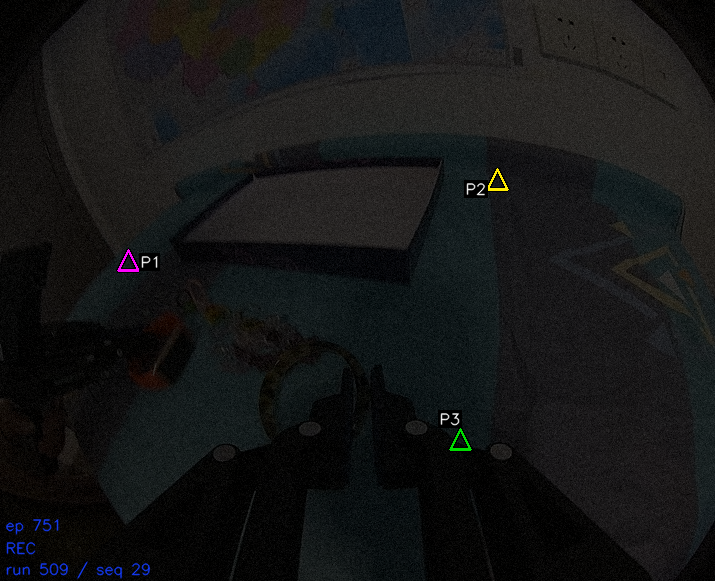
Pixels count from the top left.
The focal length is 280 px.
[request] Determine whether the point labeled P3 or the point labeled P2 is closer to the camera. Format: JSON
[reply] {"result": "point labeled P3"}
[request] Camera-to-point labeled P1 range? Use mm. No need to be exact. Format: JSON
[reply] {"result_mm": 363}
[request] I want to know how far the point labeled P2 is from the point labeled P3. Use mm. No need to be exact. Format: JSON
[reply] {"result_mm": 295}
